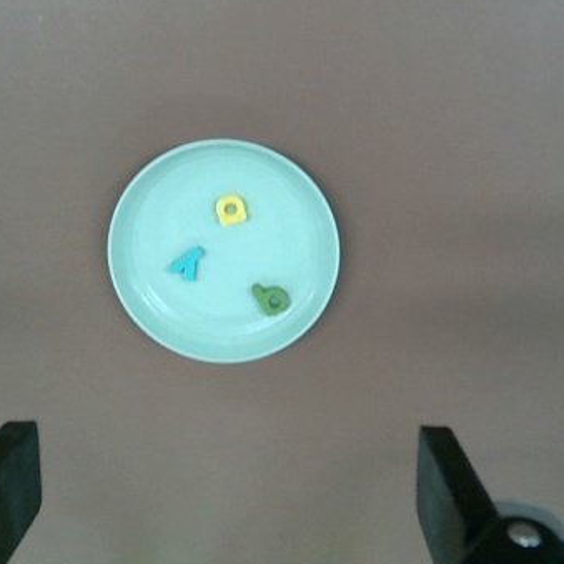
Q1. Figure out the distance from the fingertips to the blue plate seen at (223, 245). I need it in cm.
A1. 40.9

